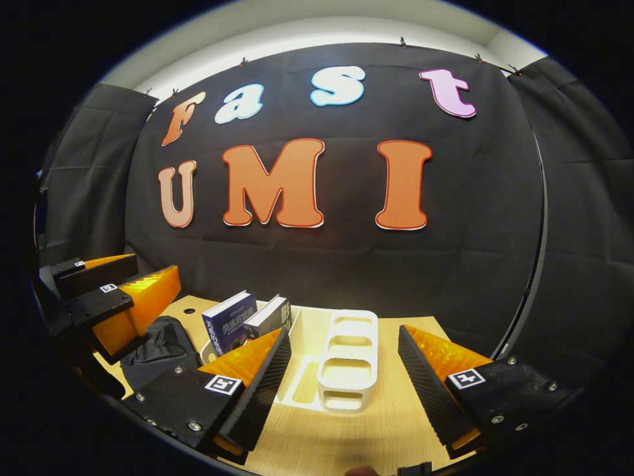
Of the two, the spot at (380, 196) and the spot at (245, 278), the one nearest the camera is the spot at (380, 196).
The direct distance between the spot at (264, 206) and the spot at (267, 209) works out to 1.6 centimeters.
From where the picture was taken, the spot at (378, 289) is about 68.2 centimeters away.
The spot at (267, 209) appears at a camera distance of 69.3 centimeters.
